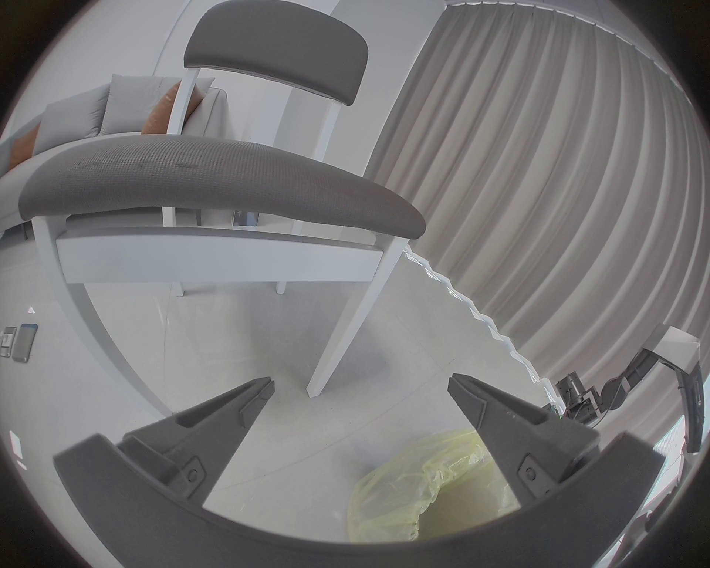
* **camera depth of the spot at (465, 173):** 1154 millimeters
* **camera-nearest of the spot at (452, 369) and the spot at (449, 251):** the spot at (452, 369)
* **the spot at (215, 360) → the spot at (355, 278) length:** 424 millimeters
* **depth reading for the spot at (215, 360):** 386 millimeters
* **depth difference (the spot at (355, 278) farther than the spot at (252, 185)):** 128 millimeters
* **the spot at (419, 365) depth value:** 632 millimeters
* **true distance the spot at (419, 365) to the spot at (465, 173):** 1340 millimeters
